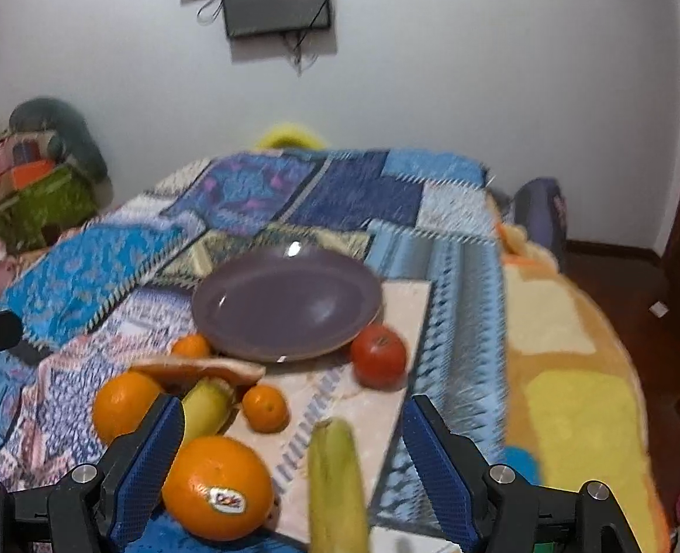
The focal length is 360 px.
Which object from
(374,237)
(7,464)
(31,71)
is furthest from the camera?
(31,71)

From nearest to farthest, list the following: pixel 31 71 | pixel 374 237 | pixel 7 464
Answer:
pixel 7 464, pixel 374 237, pixel 31 71

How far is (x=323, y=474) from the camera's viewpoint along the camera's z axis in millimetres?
192

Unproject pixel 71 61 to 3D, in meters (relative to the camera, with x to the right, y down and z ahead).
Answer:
(-1.181, -1.060, 1.109)

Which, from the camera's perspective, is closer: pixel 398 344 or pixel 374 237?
pixel 398 344

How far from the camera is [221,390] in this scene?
0.25 meters

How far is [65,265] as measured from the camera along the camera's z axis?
1.292 ft

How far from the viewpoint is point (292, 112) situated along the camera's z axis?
133.7cm

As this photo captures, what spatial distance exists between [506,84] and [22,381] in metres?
1.66

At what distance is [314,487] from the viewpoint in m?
0.19

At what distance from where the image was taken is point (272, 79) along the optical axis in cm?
125.7

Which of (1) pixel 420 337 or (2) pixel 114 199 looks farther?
(2) pixel 114 199

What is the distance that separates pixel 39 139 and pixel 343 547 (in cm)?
181.9

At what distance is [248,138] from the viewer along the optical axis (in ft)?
4.57

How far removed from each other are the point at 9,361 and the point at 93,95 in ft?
4.92

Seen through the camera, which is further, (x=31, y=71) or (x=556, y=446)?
(x=31, y=71)

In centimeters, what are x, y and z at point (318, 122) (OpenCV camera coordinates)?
(-6.9, -61.7, 135.8)

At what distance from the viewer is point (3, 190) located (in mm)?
988

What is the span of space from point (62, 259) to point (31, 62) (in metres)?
1.67

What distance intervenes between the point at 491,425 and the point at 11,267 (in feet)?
3.83

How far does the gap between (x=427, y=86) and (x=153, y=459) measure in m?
1.48

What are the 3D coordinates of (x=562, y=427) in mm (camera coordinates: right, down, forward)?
(190, 116, 239)

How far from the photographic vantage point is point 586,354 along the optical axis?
304 millimetres
